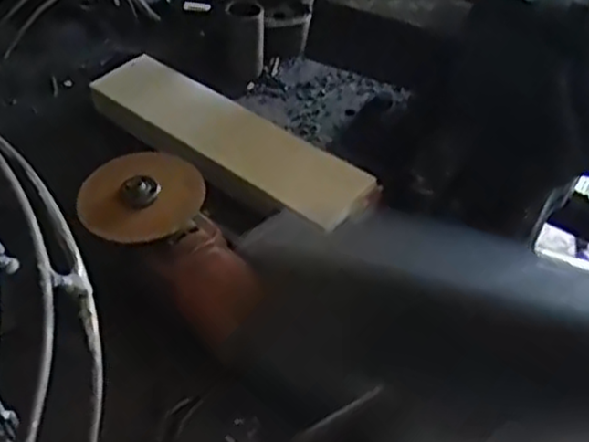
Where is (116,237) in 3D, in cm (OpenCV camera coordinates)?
(-12.7, 1.2, 51.6)

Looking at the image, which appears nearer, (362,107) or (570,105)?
(570,105)

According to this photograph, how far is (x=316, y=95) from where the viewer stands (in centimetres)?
80.1

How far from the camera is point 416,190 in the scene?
629 mm

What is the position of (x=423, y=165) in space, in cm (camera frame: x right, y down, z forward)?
(11.1, -4.8, 63.4)

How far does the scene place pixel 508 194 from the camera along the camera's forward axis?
645mm

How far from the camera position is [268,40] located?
31.96 inches

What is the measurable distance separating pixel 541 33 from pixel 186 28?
449 millimetres

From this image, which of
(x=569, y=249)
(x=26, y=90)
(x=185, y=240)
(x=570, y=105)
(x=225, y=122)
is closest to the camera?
(x=185, y=240)

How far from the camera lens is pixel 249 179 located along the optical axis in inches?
24.98

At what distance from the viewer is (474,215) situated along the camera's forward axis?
63.8cm

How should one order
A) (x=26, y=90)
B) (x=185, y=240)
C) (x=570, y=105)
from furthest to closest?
(x=26, y=90) → (x=570, y=105) → (x=185, y=240)

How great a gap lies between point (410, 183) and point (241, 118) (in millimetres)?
173

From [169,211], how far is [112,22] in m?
0.443

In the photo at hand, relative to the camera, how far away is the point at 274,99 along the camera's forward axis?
2.600ft

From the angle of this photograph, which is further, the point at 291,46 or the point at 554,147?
the point at 291,46

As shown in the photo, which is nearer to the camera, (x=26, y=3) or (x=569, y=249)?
(x=26, y=3)

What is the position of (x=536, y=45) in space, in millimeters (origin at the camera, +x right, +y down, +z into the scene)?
(193, -140, 592)

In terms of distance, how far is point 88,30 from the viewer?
0.861 metres

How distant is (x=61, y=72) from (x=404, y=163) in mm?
399

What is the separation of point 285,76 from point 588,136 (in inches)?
13.19

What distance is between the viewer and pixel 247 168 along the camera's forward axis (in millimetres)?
641
